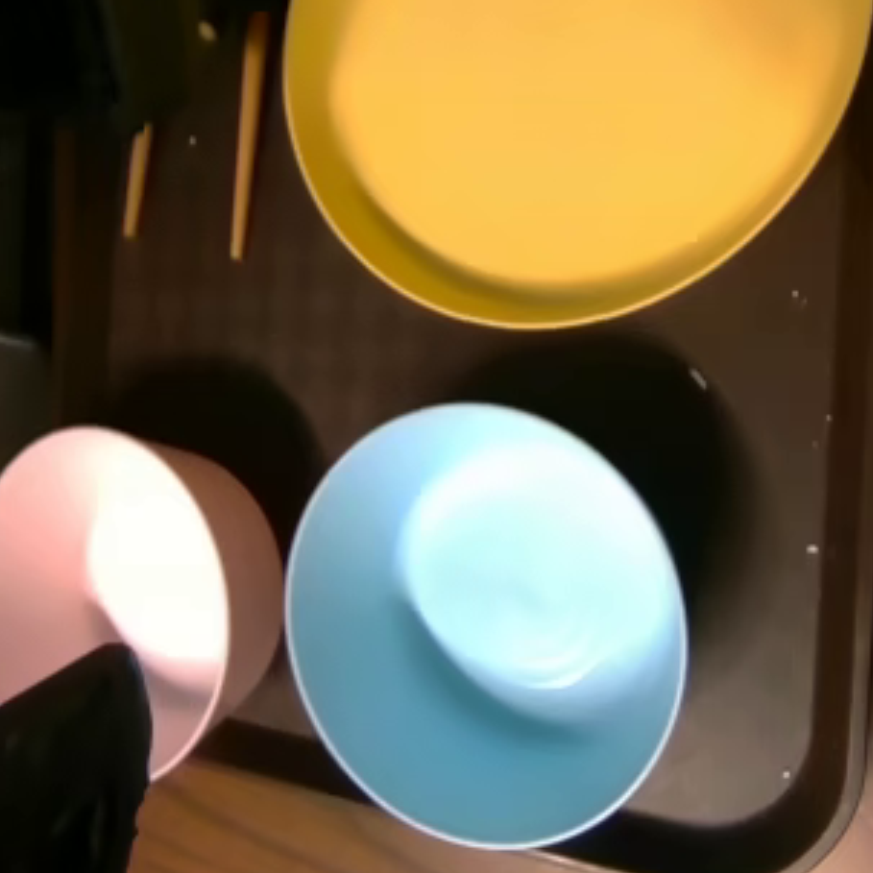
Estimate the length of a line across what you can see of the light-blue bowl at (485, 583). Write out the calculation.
Physical size ≈ 12.1 cm
Edge pixels: (485, 407), (485, 845)
Size in the image = 845 - 407 = 438 px
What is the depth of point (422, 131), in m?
0.31
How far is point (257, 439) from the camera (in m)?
0.34
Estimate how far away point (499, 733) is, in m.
0.29
